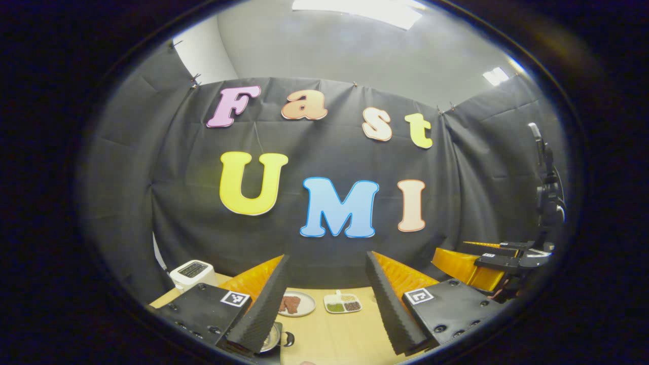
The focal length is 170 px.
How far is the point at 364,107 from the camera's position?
2.955 ft

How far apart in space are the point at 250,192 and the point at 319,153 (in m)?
0.415

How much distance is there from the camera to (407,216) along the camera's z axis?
2.658 feet

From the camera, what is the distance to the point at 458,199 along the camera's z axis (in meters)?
0.852

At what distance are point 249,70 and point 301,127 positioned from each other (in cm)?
247.6

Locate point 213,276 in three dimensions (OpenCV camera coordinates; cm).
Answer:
(-51.1, 48.1, 49.7)

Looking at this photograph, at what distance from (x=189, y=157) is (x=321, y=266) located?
1.011 metres

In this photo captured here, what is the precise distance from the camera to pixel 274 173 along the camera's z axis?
29.75 inches

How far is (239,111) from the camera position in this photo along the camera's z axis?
0.781 meters

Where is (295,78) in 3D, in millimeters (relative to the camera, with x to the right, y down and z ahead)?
(-193, -815, 859)

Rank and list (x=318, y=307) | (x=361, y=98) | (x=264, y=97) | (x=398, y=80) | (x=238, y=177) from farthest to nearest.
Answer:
(x=398, y=80), (x=361, y=98), (x=264, y=97), (x=238, y=177), (x=318, y=307)

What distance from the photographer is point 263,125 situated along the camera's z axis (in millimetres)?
795

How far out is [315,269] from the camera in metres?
0.728

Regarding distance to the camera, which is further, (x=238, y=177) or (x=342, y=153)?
(x=342, y=153)

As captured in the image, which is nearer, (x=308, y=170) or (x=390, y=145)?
(x=308, y=170)

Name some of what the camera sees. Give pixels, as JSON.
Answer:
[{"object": "wooden table", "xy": [334, 334]}]

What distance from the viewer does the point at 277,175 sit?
756 mm

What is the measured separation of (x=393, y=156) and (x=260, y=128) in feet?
2.532
